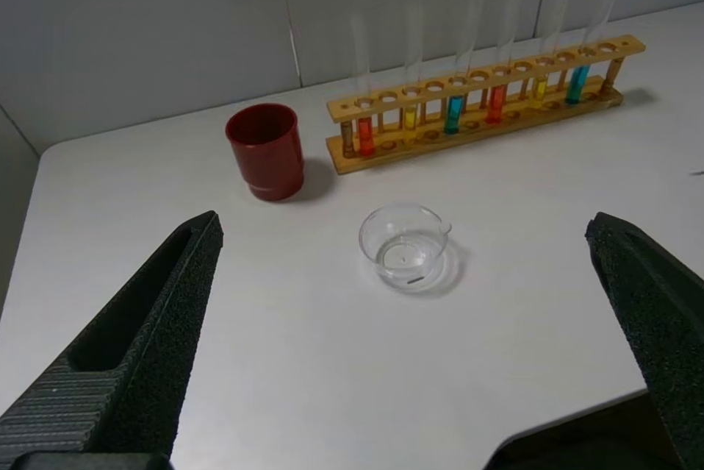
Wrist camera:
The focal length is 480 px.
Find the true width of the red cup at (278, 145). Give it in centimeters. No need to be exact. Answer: About 7 cm across.
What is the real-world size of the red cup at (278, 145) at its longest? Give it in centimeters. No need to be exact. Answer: I'd guess 11 cm.
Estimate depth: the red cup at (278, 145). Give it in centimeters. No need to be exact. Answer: Estimated at 51 cm.
